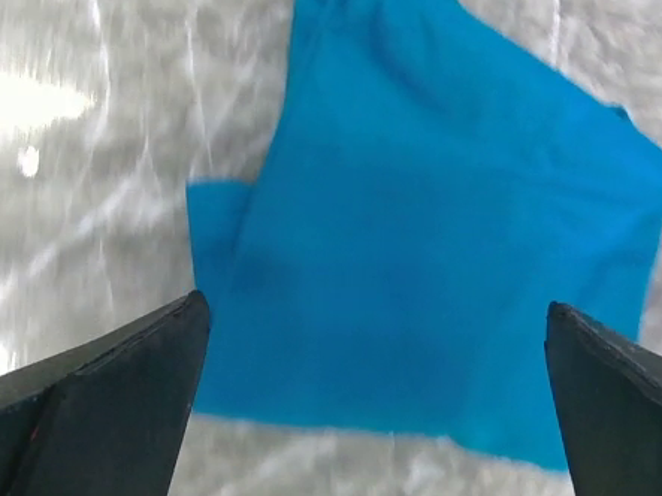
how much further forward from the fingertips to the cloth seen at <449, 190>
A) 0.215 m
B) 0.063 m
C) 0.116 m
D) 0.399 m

C) 0.116 m

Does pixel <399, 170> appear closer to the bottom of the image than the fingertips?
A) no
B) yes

A) no

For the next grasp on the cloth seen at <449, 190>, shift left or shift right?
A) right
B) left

A) right

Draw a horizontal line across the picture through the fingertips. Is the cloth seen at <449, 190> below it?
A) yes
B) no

B) no

